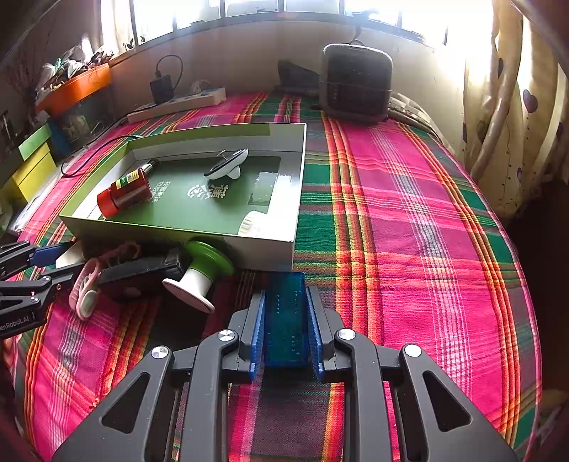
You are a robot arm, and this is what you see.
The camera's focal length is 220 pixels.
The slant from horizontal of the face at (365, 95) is 86 deg.
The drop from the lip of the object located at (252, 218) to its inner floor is 33 millimetres.
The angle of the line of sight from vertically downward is 41 deg.
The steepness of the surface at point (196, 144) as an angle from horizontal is 78 deg.
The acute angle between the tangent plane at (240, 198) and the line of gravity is 88 deg.
